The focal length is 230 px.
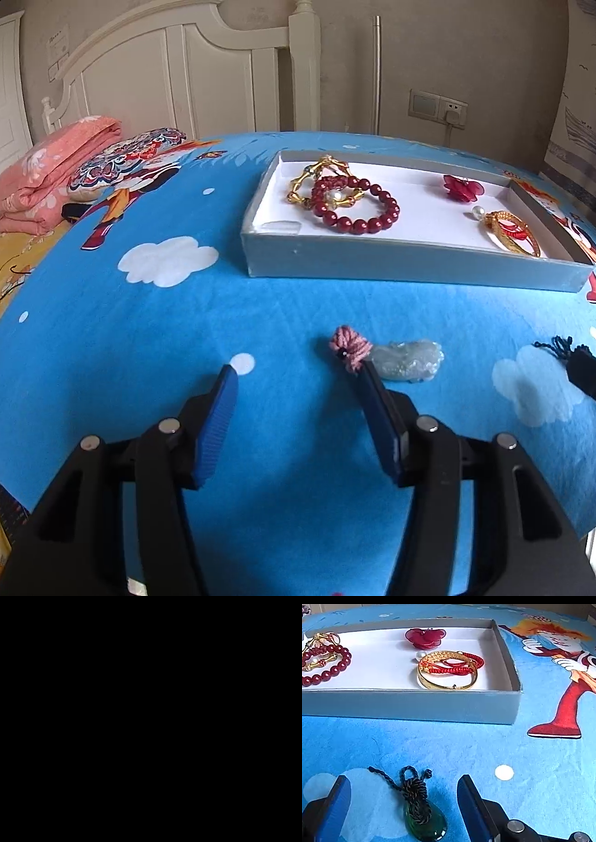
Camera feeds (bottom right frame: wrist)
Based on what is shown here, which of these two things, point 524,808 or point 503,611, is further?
point 503,611

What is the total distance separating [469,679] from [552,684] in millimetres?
92

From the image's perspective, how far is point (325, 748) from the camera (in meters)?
0.162

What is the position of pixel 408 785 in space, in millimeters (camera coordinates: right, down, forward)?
(-22, 35, 126)

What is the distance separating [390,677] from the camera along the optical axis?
0.759 feet

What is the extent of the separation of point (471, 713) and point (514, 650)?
0.522 feet

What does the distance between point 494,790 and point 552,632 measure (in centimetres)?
33.2

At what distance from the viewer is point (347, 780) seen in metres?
0.111

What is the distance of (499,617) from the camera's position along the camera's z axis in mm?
397

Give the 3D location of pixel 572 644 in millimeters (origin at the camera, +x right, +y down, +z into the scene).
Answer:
(204, -123, 323)

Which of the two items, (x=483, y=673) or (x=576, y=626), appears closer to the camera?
(x=483, y=673)

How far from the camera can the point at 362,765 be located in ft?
0.498

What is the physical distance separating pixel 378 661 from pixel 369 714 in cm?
10.1

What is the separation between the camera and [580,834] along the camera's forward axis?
7.1 cm

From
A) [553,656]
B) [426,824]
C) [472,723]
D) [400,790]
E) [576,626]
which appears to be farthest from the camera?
[576,626]

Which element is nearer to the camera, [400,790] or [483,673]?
[400,790]

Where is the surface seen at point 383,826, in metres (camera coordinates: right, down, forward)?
(-0.035, 0.060, 0.120)

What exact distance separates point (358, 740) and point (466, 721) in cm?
8.5

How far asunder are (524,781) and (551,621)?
0.390 metres

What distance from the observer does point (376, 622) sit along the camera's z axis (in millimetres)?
289

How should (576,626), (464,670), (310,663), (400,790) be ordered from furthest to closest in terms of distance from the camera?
(576,626) > (310,663) > (464,670) > (400,790)

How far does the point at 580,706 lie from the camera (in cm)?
20.4

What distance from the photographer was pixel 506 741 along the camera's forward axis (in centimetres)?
17.1
